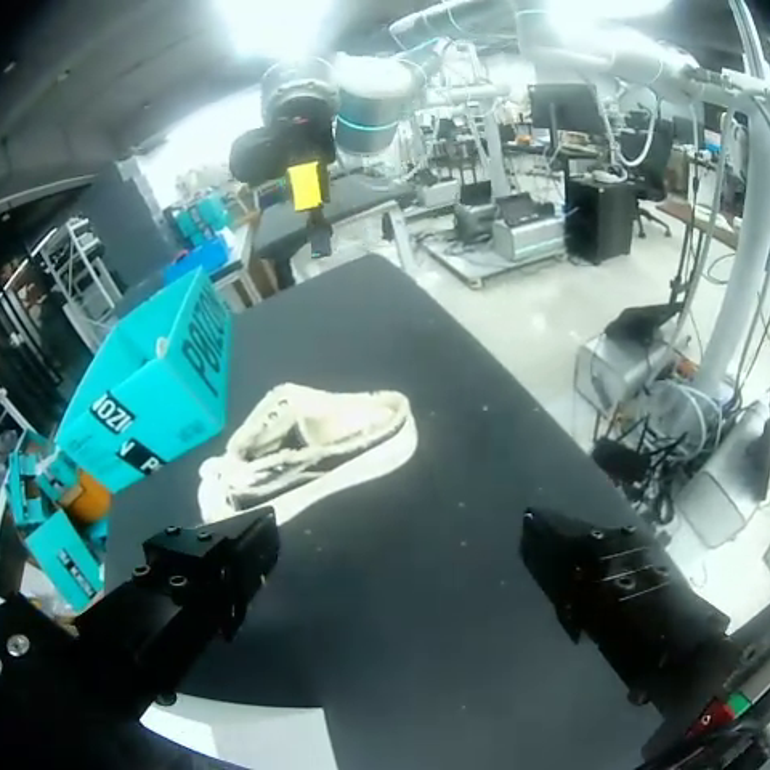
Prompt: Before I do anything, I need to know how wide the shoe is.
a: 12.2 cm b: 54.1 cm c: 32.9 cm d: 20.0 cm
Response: a

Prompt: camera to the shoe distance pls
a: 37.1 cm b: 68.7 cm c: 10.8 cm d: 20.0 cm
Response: a

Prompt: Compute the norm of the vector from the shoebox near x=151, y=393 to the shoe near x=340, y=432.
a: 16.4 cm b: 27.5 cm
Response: b

